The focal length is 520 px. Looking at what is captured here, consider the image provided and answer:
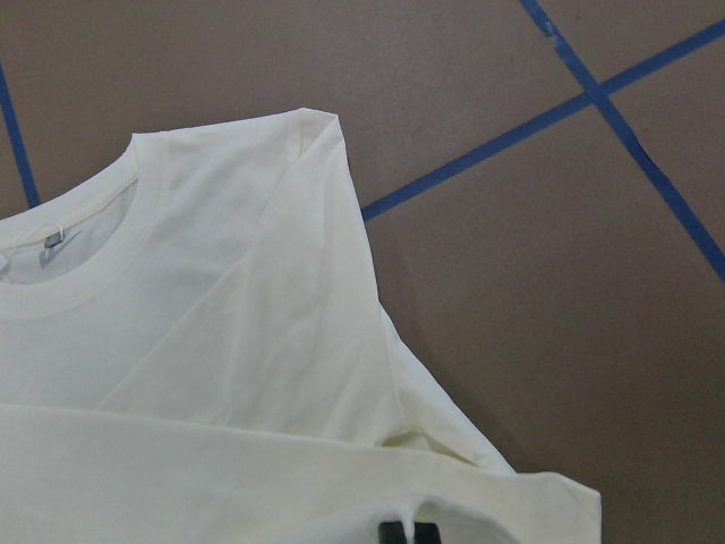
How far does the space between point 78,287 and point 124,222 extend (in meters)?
0.056

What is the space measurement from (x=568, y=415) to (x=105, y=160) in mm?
374

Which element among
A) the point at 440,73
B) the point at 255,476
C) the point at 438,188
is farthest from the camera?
the point at 440,73

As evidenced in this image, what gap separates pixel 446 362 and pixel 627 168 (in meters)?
0.169

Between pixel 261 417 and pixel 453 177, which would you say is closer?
pixel 261 417

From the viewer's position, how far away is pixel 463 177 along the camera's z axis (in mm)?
351

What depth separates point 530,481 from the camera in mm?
288

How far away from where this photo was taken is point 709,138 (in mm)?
329

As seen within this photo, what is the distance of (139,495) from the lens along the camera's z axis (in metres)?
0.327

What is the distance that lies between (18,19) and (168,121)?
7.77 inches

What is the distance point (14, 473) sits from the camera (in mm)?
347

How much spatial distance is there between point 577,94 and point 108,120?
352 mm

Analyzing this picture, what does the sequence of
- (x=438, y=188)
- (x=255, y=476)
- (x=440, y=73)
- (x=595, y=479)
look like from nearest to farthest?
1. (x=595, y=479)
2. (x=255, y=476)
3. (x=438, y=188)
4. (x=440, y=73)

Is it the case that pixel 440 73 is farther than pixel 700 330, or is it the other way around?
pixel 440 73

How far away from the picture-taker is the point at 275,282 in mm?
347

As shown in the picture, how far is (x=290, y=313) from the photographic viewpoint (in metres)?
0.339

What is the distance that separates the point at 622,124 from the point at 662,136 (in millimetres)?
25

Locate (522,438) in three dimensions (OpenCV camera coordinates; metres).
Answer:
(0.092, 0.097, 0.302)

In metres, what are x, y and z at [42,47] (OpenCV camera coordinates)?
(-0.277, -0.192, 0.449)

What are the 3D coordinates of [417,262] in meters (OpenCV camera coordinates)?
(0.035, -0.005, 0.341)

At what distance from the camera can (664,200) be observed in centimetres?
32.4

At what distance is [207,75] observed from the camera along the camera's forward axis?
410 millimetres

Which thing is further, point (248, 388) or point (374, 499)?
point (248, 388)
